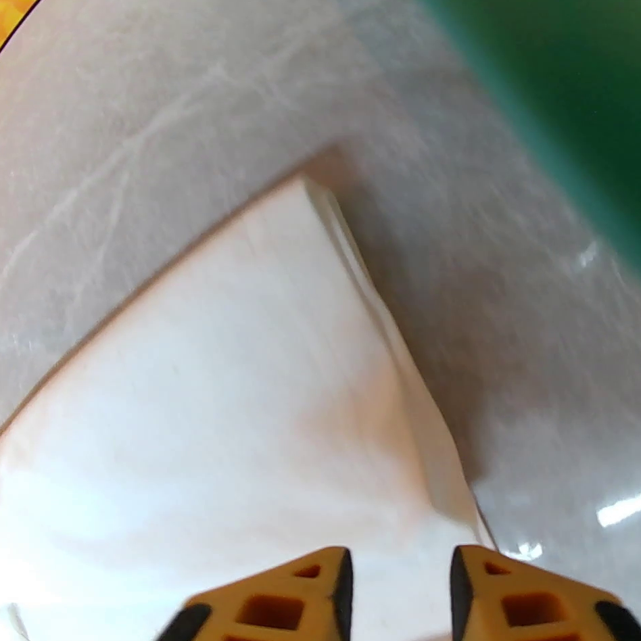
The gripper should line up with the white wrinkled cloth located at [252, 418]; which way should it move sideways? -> Left
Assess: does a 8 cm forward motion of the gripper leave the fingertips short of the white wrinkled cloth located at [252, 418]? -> No
